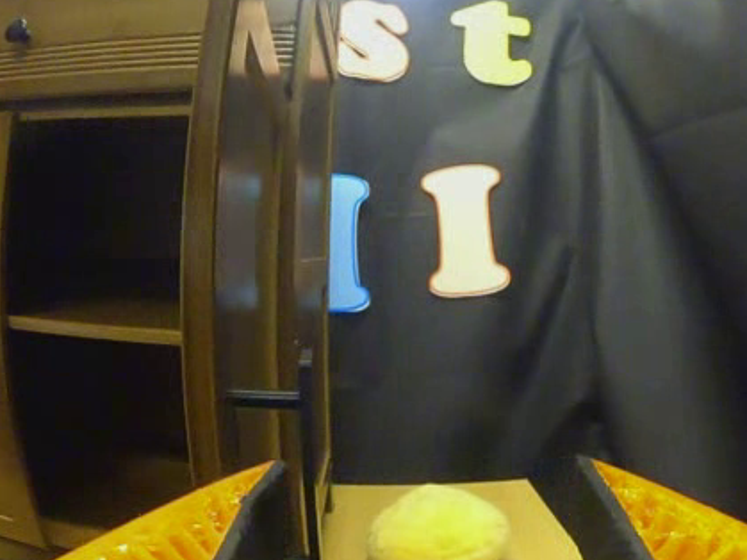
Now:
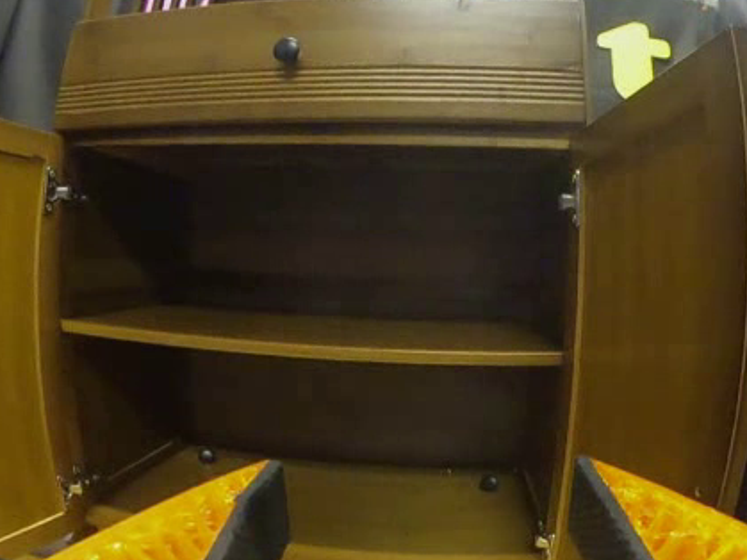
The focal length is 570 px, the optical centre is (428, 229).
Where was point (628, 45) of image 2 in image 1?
[484, 23]
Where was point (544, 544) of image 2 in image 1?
hidden
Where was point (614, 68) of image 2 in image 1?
[466, 47]
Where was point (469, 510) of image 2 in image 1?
hidden
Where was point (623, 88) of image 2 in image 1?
[476, 68]
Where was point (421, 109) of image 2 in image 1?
[122, 80]
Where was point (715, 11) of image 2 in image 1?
out of view
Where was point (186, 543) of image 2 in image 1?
on the gripper
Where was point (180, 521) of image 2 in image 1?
on the gripper
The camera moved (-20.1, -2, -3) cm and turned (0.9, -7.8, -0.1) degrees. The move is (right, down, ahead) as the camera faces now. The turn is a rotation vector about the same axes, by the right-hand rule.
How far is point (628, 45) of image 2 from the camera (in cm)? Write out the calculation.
Match in image 1: (484, 23)
Lens distortion: too large to triangulate
Depth by eye ~ 138.1 cm
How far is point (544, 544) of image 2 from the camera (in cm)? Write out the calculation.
Match in image 1: hidden, so can't triangulate
Depth by eye ~ 49.4 cm
